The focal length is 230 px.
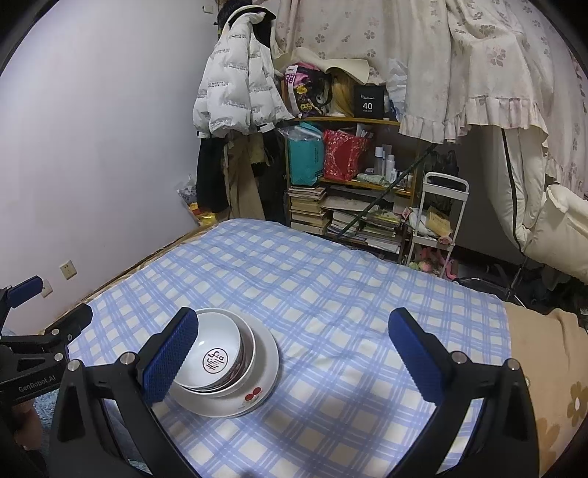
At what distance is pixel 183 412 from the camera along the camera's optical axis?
23.3cm

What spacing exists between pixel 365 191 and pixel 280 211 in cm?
53.6

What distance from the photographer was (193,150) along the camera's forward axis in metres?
1.271

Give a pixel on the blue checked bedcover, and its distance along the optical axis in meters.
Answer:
[330, 294], 0.440 meters

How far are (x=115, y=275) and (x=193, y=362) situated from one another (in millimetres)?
1204

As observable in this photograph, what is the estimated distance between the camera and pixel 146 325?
1.188ft

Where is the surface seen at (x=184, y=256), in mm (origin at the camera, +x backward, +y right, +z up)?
(-569, -298, -34)

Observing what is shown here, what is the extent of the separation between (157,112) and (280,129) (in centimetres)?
75.6

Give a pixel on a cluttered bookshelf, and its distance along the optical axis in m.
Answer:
(345,206), 1.170 m

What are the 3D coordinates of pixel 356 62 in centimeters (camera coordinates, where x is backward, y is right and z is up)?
(-91.6, 34.7, 100.1)

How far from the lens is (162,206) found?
121.2 cm

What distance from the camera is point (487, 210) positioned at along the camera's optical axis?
0.951m

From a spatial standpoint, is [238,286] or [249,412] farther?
[238,286]

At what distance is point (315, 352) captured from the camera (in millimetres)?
327

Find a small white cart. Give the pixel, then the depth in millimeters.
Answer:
[437,228], 790 millimeters

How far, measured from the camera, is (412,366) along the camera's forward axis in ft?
0.241

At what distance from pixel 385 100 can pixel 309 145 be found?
0.440 meters

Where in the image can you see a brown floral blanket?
(544,367)

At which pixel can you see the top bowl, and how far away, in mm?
(217, 356), 273 mm

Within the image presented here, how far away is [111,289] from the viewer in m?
0.450

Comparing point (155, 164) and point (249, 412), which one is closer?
point (249, 412)

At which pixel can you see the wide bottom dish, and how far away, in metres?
(257, 389), 0.266 metres
